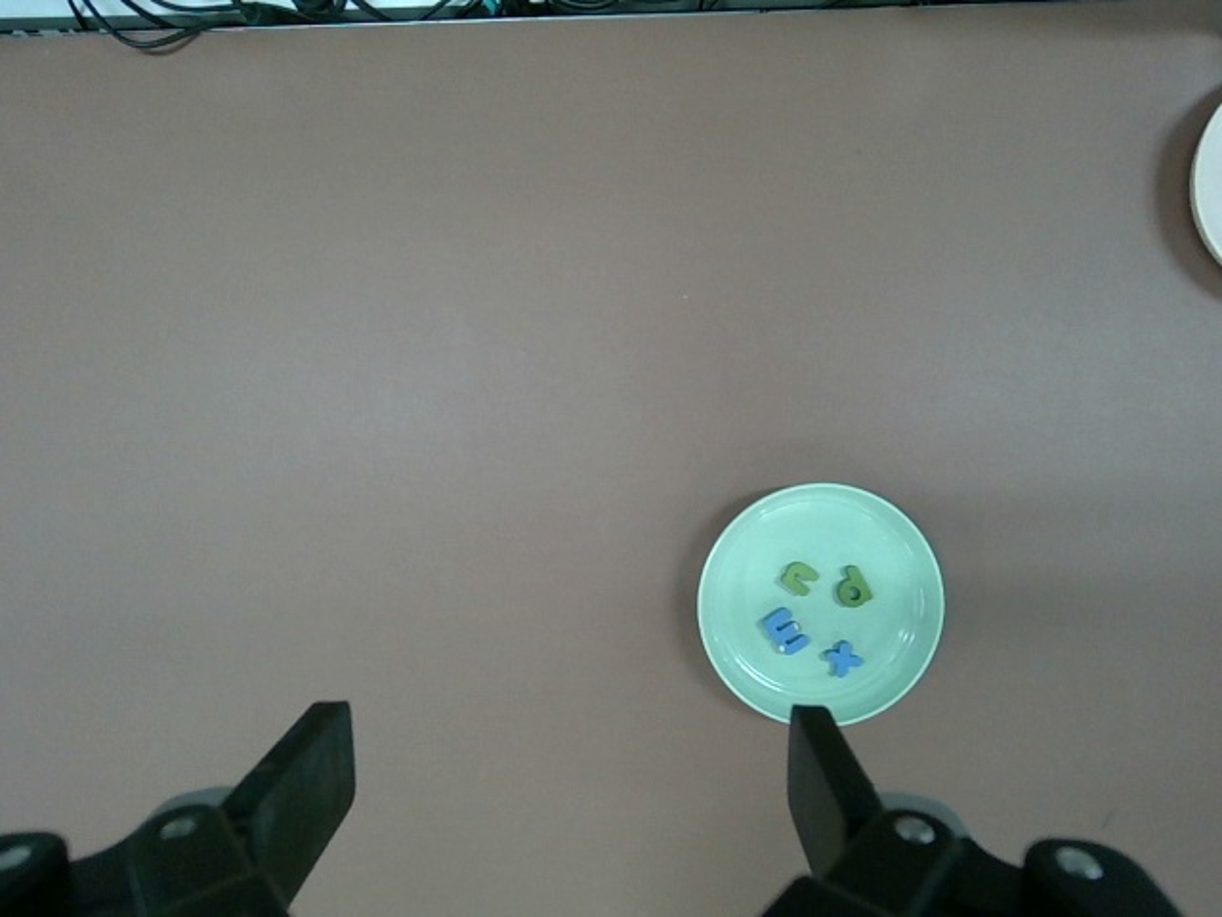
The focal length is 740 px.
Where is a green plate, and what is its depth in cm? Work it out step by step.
Location: (825, 526)
Edges: (697, 599), (944, 607)
Size in the image = √((944 - 697)² + (607 - 599)²) = 247 px
Physical size ≈ 19.9 cm
Depth = focal length × physical size / size in the image = 740 × 19.9 / 247 = 59.6 cm
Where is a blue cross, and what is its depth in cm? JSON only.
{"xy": [842, 658], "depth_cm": 61.4}
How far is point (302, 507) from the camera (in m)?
0.630
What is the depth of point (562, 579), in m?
0.628
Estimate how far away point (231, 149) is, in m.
0.623
